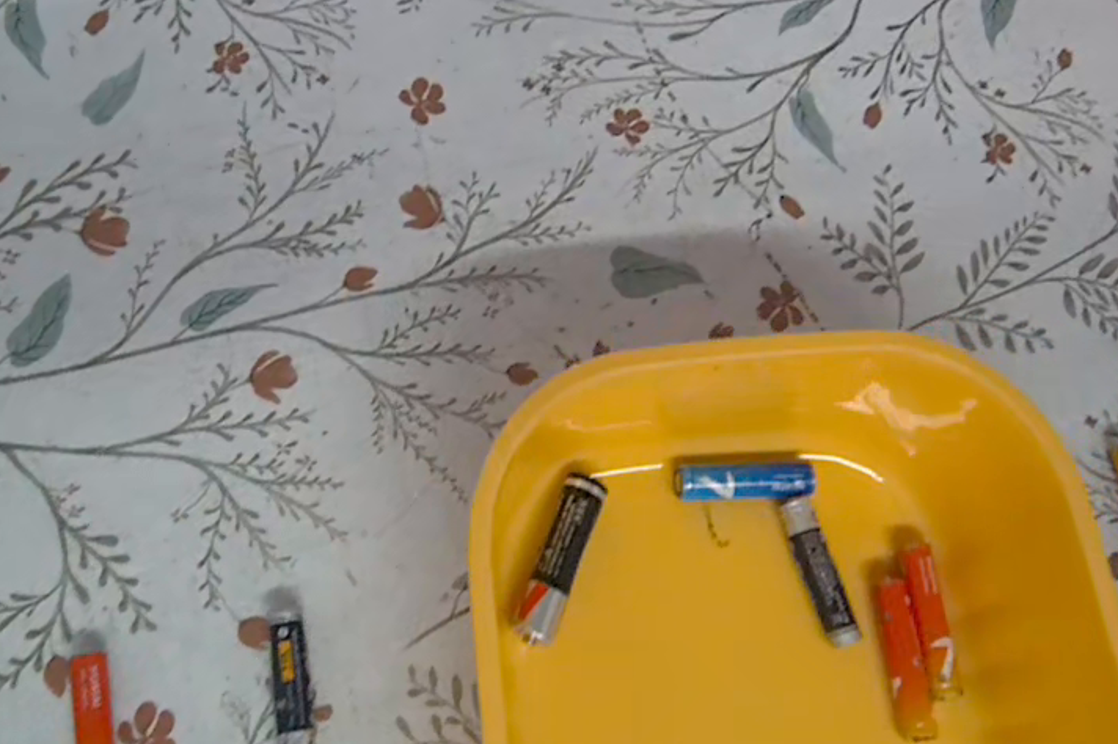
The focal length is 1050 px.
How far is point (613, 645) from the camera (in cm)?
31.0
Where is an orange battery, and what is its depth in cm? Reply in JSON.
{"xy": [891, 590], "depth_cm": 31.6}
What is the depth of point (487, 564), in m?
0.255
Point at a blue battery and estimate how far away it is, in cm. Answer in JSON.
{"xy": [776, 479], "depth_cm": 32.4}
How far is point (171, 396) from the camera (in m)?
0.331
